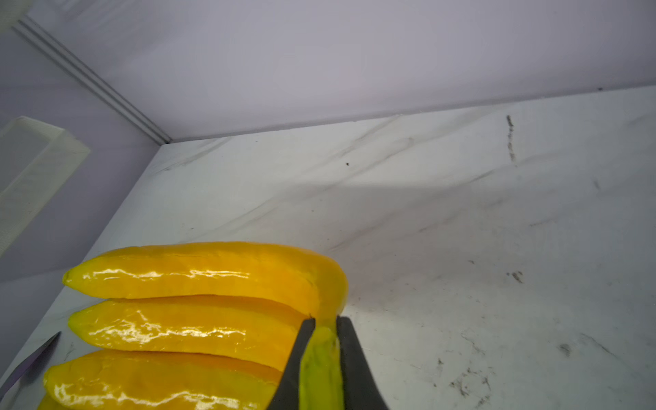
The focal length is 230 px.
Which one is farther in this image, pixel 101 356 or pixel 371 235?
pixel 371 235

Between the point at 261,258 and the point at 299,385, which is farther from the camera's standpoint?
the point at 261,258

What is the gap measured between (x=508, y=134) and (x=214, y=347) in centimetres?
36.6

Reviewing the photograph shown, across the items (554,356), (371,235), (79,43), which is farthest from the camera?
(79,43)

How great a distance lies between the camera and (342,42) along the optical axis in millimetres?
333

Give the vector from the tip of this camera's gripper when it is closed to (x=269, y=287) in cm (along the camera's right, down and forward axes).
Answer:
(-3.1, -0.3, 3.8)

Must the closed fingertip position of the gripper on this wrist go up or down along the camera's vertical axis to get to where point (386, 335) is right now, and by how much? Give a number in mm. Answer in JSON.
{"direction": "down", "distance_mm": 79}

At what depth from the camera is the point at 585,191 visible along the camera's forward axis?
227 mm

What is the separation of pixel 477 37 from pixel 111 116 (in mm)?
829

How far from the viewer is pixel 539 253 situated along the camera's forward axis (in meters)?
0.22

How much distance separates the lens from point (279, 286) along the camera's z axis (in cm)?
12.9

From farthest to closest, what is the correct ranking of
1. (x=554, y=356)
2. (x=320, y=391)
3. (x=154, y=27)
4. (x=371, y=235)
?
1. (x=154, y=27)
2. (x=371, y=235)
3. (x=554, y=356)
4. (x=320, y=391)

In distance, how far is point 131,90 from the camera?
0.57m

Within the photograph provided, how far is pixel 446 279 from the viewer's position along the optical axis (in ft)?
0.78

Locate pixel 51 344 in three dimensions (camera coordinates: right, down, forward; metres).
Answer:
(-0.513, 0.257, 0.433)

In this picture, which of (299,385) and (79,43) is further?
(79,43)

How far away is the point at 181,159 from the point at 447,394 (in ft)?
2.18

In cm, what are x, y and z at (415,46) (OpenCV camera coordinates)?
(12.3, -19.1, 30.9)

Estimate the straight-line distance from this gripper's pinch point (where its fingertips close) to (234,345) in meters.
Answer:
0.07

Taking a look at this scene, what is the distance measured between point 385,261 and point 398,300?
0.135 feet

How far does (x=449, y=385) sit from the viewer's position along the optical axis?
19.7 centimetres

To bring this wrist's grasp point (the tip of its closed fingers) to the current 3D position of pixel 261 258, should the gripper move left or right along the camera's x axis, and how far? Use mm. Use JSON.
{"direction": "left", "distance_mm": 37}

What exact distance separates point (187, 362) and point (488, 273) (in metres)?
0.26

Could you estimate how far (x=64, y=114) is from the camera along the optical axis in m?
0.54

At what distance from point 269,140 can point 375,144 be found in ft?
0.76

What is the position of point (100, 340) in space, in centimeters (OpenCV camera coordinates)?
(-14.3, 8.4, 14.6)

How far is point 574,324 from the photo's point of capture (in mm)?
187
